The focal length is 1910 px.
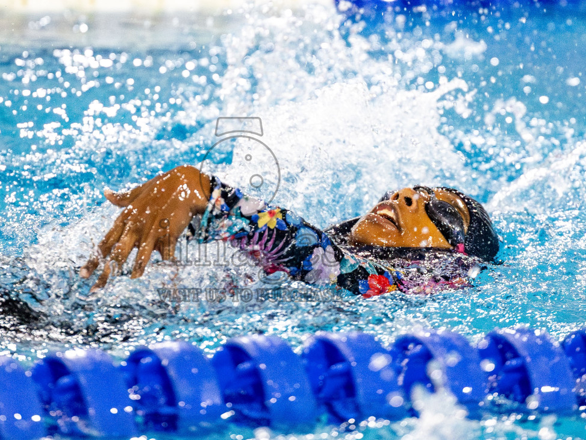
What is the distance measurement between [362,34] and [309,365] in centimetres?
576

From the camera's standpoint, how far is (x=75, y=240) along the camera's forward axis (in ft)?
16.6

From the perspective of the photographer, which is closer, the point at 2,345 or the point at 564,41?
the point at 2,345

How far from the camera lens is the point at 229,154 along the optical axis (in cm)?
731

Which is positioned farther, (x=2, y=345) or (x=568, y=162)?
(x=568, y=162)

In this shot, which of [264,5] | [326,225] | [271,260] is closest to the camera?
[271,260]

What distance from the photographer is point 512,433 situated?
12.9ft

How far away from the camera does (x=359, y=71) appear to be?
8.64 m

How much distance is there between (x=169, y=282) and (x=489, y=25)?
19.2 feet

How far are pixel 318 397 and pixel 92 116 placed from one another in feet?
12.6

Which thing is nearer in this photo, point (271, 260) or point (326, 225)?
point (271, 260)

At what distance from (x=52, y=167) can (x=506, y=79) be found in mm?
3038

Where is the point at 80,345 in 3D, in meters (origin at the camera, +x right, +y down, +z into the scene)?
(-0.48, 0.28, 4.26)

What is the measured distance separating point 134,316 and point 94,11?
17.4 ft

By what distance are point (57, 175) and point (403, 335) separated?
8.81 feet

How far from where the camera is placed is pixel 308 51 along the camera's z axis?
8828 millimetres

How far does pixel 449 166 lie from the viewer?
730 centimetres

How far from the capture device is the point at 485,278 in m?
5.33

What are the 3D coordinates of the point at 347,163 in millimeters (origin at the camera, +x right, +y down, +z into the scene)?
(198, -204, 6904)

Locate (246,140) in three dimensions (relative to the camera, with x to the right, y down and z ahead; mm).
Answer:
(-180, -306, 7305)

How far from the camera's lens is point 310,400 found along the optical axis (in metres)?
3.84

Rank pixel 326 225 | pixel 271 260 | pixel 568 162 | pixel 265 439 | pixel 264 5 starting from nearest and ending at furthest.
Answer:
pixel 265 439
pixel 271 260
pixel 326 225
pixel 568 162
pixel 264 5

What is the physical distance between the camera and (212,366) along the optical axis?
153 inches
